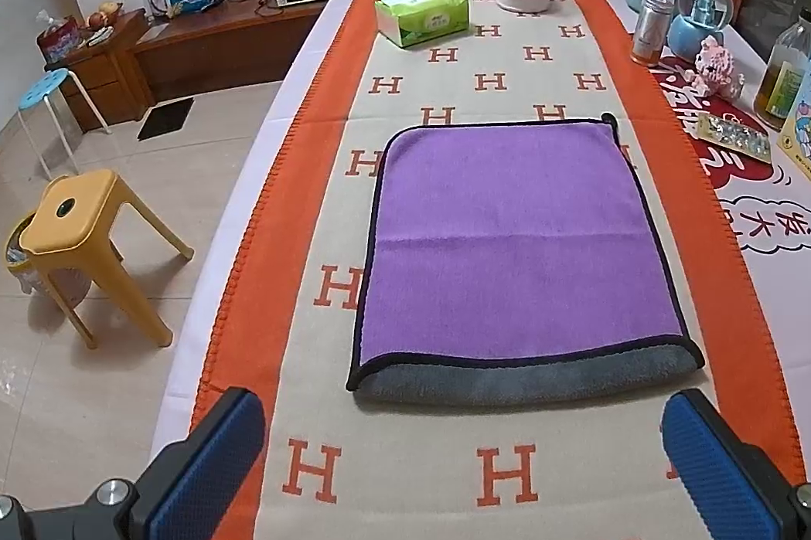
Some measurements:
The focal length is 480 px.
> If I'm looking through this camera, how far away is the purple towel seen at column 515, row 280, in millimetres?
Approximately 434 millimetres.
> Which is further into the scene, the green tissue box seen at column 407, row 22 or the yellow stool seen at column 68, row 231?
The more distant is the yellow stool.
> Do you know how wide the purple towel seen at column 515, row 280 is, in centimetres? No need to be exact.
I'd estimate 29 centimetres.
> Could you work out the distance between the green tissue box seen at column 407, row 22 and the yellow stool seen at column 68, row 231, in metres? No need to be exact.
Straight line: 0.99 metres.
